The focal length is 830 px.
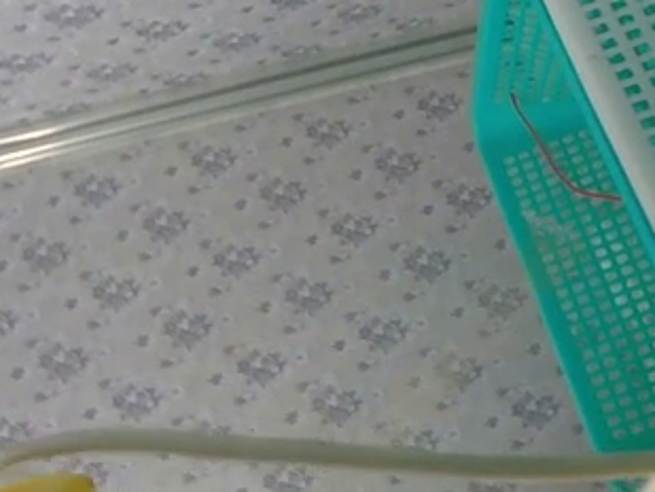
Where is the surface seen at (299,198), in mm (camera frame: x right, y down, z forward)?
(-29, -53, 907)

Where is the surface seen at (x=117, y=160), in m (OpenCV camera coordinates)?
(-0.229, -0.096, 0.927)

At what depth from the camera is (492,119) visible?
70.3 cm

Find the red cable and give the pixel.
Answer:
(554, 164)

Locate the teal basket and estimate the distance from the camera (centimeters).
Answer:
(603, 234), 66.3 centimeters

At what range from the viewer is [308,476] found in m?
0.839

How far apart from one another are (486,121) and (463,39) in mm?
248

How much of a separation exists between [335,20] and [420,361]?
0.364 meters

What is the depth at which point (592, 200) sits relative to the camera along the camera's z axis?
0.674 m

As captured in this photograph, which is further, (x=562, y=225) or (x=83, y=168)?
(x=83, y=168)

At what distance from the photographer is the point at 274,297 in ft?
2.896

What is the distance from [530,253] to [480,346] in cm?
21.0

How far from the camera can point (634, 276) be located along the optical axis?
25.37 inches

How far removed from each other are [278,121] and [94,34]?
0.765 ft

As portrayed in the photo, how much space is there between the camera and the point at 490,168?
711 mm

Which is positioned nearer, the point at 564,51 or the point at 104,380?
the point at 564,51

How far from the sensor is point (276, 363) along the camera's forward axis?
2.845ft

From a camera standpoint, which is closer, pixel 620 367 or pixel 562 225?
pixel 620 367

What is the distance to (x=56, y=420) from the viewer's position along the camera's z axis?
0.866 m

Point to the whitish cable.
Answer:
[391,461]
